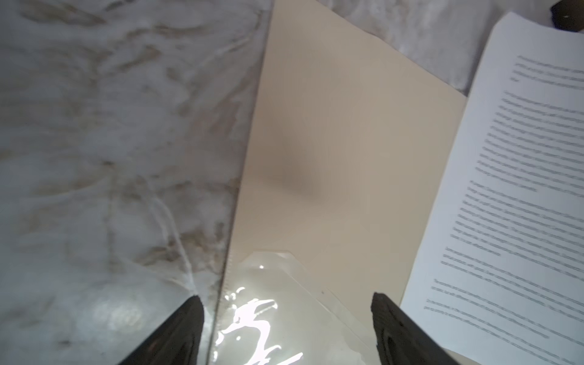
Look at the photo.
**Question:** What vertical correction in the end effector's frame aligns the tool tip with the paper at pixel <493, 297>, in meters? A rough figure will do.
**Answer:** 0.11 m down

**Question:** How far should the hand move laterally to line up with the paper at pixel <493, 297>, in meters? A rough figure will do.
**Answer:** 0.23 m right

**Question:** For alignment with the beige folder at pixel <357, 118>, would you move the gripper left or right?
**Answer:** right

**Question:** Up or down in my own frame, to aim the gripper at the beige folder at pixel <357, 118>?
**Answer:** up

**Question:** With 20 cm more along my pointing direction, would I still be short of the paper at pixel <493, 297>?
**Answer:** nope

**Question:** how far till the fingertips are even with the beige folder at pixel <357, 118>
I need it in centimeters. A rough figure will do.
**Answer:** 9 cm

